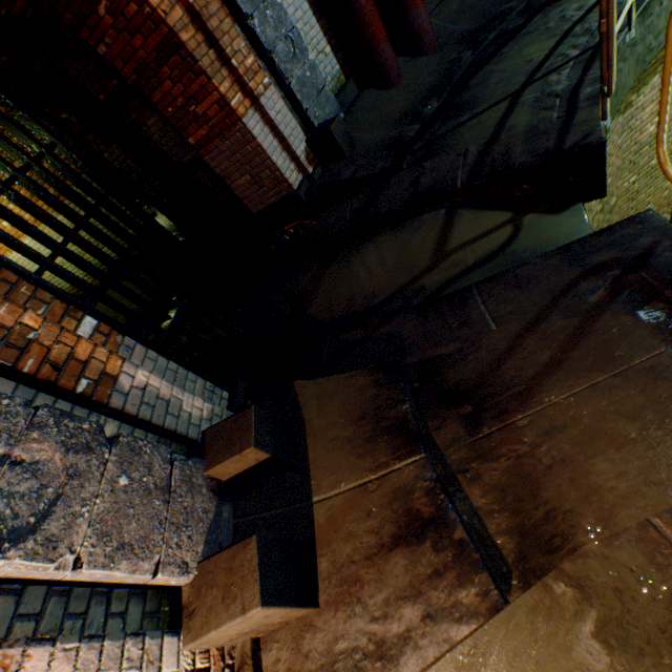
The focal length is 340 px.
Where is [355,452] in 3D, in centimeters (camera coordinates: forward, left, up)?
(233, -13, -81)

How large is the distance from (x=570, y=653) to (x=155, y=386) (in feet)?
8.55

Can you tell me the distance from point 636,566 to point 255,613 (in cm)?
171

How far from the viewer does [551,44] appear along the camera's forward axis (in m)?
3.99

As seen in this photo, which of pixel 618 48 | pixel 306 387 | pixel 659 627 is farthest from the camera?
pixel 618 48

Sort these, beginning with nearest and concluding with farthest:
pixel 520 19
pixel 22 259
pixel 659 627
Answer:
1. pixel 659 627
2. pixel 520 19
3. pixel 22 259

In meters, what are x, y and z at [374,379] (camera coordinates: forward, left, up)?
(2.61, -0.30, -0.34)

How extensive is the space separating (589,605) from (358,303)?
2834mm

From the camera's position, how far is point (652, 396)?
173 cm

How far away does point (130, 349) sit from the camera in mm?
2436

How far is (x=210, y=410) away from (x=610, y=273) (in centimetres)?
296

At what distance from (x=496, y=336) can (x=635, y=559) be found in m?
1.34

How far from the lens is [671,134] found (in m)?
5.24

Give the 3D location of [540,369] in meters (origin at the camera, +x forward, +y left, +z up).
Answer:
(2.10, -1.28, -0.21)

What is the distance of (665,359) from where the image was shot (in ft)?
5.85

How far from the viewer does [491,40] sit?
4.91 m

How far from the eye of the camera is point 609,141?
464 centimetres

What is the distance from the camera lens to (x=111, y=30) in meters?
3.55

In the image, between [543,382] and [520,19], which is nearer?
[543,382]

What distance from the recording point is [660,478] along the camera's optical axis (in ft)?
5.10

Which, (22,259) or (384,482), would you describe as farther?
(22,259)

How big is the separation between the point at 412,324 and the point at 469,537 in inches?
65.0

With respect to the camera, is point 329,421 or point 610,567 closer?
point 610,567
